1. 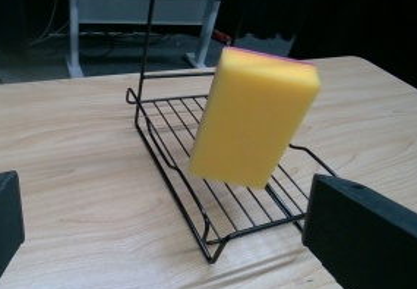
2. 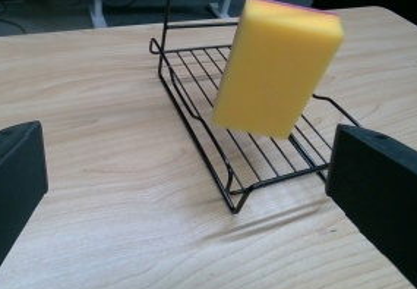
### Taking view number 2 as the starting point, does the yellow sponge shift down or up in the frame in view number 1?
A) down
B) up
A

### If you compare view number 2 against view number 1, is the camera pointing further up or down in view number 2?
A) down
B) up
A

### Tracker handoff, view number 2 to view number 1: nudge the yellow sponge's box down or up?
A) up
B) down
B

